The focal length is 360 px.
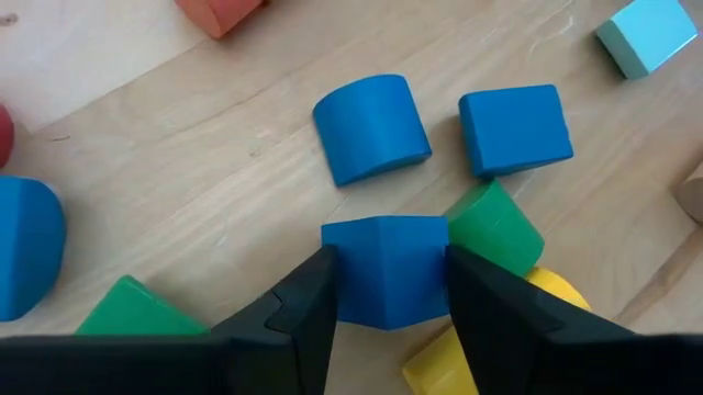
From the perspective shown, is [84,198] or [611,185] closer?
[84,198]

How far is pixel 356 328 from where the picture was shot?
113mm

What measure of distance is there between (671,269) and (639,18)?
0.095m

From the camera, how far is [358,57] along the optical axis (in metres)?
0.120

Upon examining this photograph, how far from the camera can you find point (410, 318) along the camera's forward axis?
0.093m

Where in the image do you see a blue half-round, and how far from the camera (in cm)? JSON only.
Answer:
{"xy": [371, 125], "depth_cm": 10.9}

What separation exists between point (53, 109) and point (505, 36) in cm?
15.1

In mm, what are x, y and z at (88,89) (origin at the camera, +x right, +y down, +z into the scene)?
(-81, -34, 107)

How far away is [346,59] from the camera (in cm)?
11.9

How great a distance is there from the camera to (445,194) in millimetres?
121

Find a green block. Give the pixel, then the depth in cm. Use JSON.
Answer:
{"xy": [497, 228], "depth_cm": 11.6}

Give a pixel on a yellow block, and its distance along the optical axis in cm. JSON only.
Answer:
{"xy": [441, 368], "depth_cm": 11.1}

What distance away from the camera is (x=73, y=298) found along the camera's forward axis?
102 millimetres

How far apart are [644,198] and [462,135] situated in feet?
0.245

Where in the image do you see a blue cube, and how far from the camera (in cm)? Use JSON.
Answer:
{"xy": [383, 269], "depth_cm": 9.2}

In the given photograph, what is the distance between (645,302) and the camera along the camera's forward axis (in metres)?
0.128

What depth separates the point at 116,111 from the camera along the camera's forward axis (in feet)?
0.354

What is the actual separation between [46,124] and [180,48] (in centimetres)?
4.5

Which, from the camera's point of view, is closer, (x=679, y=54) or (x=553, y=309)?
(x=553, y=309)

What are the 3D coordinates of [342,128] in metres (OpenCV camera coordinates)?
(-0.004, -0.023, 0.111)

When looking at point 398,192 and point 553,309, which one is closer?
point 553,309
